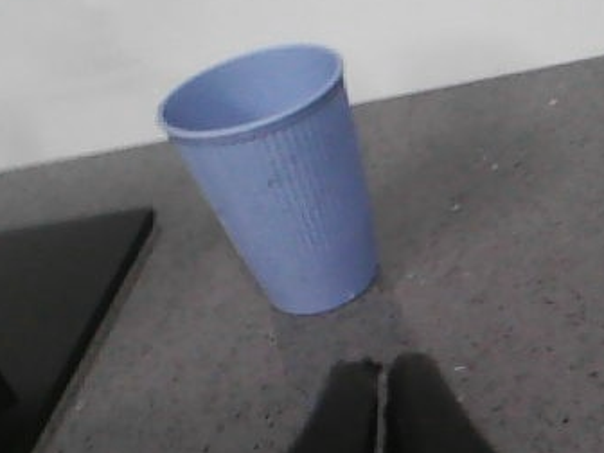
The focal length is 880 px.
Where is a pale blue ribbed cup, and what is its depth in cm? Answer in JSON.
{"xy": [261, 126], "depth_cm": 33.6}
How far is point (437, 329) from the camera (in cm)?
37.6
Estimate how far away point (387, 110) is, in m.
0.570
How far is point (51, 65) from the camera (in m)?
0.598
